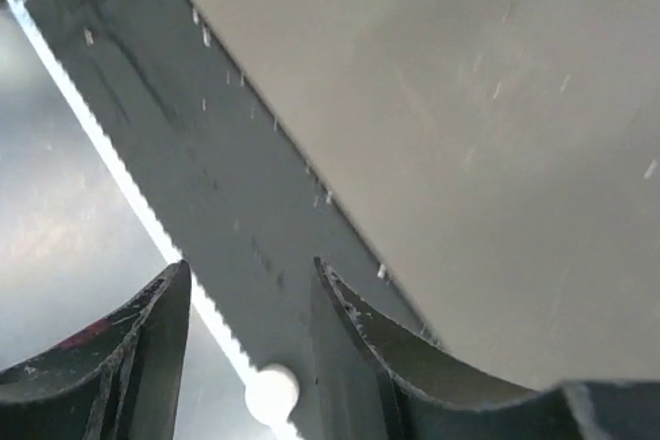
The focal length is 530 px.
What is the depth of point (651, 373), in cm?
25.2
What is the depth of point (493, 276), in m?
0.28
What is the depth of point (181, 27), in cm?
35.5
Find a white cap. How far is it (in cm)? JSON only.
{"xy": [273, 386], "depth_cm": 34.1}
